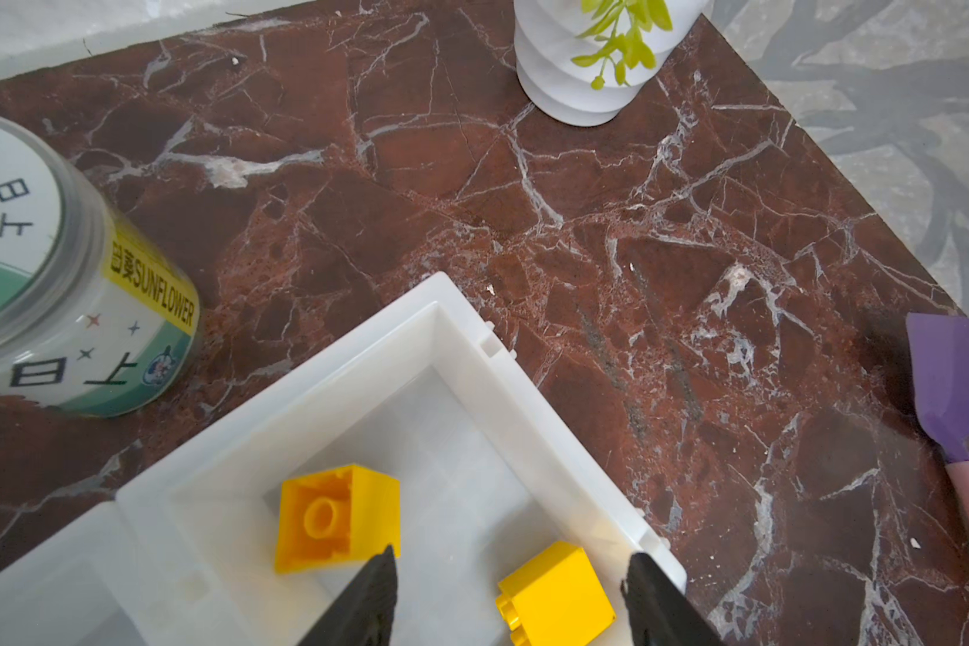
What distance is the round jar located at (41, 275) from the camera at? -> approximately 12.1 centimeters
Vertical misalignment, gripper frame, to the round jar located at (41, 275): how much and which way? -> up by 5.3 centimeters
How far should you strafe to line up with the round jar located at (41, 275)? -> left by 14.2 centimeters
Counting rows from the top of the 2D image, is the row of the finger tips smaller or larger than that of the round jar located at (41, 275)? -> larger
